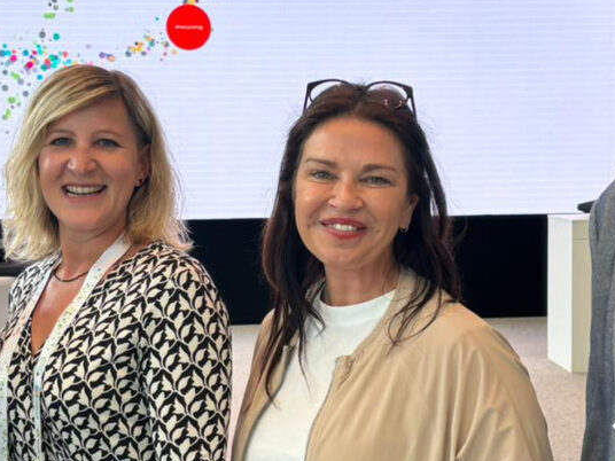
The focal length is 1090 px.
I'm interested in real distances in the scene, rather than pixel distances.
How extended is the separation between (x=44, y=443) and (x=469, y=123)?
26.3 feet

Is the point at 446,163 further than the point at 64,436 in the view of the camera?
Yes

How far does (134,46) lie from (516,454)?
304 inches

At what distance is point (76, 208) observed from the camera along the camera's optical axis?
1741 mm

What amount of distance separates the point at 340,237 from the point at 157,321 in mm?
307

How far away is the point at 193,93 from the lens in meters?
8.98

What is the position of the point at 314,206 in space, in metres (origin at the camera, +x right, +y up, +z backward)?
(0.01, 0.04, -1.71)

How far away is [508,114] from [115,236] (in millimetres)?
7881

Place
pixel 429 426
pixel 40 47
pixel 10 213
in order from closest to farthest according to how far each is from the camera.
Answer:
pixel 429 426 → pixel 10 213 → pixel 40 47

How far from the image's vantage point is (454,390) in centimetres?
156

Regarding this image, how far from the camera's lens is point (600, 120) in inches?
373

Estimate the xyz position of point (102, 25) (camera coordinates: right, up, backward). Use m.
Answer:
(-1.64, 1.63, -8.77)

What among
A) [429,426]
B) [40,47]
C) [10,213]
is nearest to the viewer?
[429,426]

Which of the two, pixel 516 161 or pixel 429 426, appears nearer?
pixel 429 426

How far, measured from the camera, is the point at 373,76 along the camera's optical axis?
913cm

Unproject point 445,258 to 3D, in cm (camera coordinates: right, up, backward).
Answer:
(22, -5, -177)

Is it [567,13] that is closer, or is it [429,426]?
[429,426]

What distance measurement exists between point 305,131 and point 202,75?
734 cm

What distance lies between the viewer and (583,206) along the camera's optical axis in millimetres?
8605

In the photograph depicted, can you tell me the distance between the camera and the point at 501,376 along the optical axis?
5.18 ft

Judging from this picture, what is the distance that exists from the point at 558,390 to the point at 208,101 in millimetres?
3788

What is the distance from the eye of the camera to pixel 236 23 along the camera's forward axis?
29.6 ft

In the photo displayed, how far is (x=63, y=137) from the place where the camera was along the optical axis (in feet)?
5.79
